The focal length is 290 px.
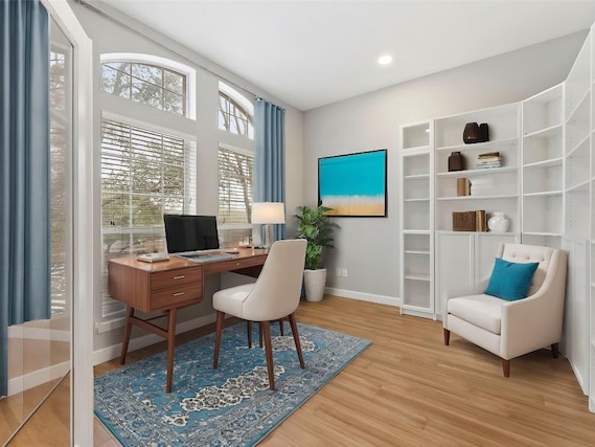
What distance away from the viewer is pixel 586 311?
1.75 metres

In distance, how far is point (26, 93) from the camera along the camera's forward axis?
1.01m

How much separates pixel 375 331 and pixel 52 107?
2.85 m

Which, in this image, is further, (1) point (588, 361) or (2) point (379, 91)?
(2) point (379, 91)

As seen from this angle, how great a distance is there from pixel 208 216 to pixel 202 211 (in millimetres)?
239

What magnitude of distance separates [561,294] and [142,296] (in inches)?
118

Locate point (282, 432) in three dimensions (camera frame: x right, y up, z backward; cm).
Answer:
(-7, -108, -152)

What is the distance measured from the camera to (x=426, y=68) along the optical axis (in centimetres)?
325

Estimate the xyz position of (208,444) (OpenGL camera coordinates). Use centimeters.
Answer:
(-43, -107, -144)

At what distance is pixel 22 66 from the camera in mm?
997

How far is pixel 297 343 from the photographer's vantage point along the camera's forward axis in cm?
213

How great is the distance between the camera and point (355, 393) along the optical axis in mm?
1851

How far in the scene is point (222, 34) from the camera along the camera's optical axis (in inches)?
106

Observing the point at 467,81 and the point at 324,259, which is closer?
the point at 467,81

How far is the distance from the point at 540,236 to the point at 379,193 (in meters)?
1.75

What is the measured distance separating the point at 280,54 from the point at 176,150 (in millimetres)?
1431

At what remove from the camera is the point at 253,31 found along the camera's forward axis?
8.66 ft

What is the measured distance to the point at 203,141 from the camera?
3119mm

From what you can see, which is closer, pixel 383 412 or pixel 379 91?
pixel 383 412

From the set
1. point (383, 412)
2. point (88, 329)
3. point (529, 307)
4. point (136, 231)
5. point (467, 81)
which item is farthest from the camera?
point (467, 81)

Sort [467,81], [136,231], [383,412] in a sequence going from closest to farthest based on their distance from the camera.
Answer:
[383,412], [136,231], [467,81]

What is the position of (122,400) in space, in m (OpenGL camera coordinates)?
(-1.05, -1.07, -1.81)

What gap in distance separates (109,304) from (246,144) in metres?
2.21
